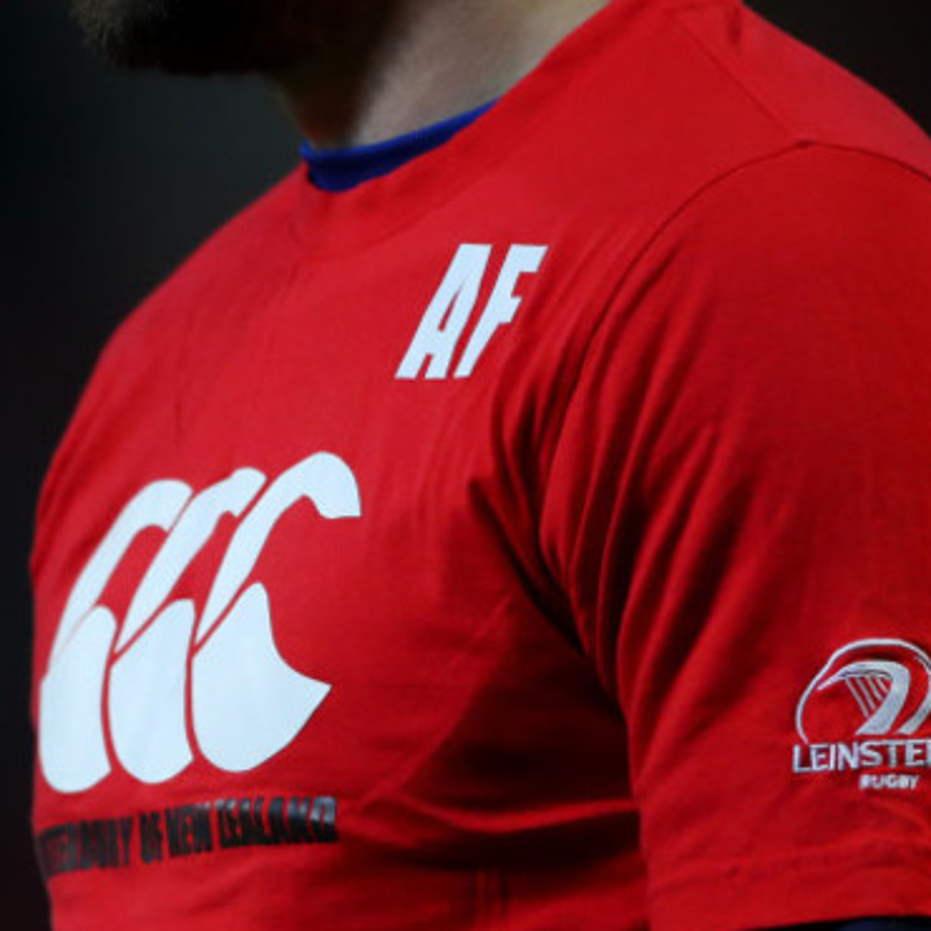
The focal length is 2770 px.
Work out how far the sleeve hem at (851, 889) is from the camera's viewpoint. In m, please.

1.102 m

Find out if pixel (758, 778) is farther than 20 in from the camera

Yes

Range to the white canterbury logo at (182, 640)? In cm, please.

140.2 cm

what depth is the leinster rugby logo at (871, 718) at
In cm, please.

111.3 cm

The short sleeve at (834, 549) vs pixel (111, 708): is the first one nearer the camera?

Yes

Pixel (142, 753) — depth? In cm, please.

140.6 cm

